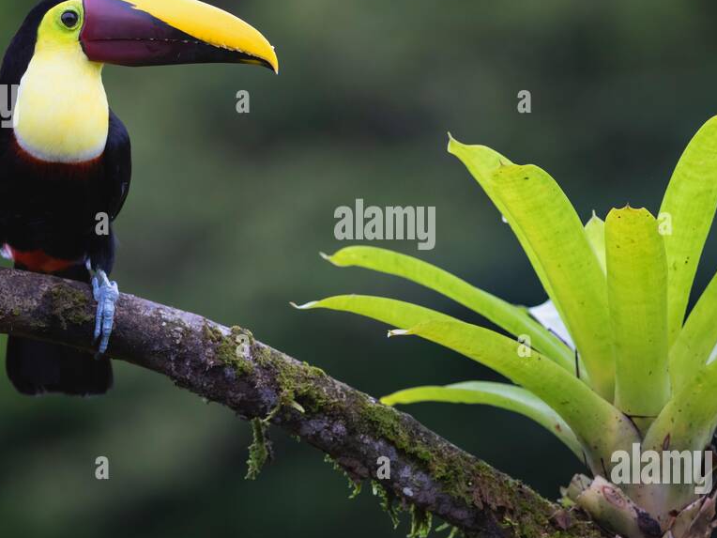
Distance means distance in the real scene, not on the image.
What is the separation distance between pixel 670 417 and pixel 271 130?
5406 mm

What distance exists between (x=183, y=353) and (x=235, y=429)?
4.43 m

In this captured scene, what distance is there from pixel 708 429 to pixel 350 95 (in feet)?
17.3

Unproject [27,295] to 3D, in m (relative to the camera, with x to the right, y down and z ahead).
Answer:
(-0.68, 0.05, 2.61)

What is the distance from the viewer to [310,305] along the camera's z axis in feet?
8.51

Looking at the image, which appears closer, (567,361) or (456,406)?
(567,361)

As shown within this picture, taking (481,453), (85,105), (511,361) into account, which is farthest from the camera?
(481,453)

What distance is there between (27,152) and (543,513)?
5.36 ft

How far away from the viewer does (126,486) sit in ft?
22.4

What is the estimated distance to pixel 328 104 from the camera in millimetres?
7646

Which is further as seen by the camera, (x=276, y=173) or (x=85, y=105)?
(x=276, y=173)

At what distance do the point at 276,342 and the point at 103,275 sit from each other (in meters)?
3.52

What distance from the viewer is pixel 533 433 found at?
21.9ft

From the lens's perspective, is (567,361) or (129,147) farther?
(129,147)

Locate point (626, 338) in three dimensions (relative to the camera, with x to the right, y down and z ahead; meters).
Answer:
(0.53, 0.14, 2.48)

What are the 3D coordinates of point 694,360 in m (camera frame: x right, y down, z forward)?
(0.70, 0.19, 2.61)

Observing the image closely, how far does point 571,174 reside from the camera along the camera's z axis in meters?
7.19

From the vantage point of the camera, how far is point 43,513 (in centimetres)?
684

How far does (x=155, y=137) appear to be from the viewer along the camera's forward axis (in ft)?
24.2

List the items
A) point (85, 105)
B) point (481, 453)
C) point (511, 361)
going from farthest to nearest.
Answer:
1. point (481, 453)
2. point (85, 105)
3. point (511, 361)

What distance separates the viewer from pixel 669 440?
2567 millimetres

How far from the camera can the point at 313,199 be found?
7.19 m

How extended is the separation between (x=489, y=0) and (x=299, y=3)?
118 cm
